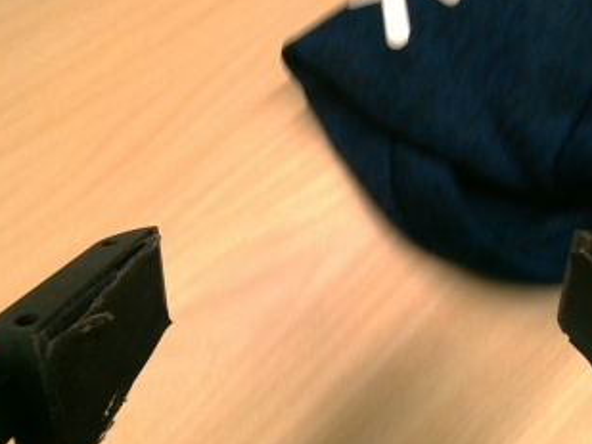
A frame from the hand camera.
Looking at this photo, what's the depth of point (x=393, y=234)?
17.9 cm.
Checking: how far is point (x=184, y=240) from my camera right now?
19.5 cm.
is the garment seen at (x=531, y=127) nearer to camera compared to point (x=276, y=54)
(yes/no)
Yes.
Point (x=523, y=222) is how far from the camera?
16.3 cm.
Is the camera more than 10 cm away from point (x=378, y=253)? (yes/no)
Yes.
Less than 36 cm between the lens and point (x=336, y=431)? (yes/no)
Yes.
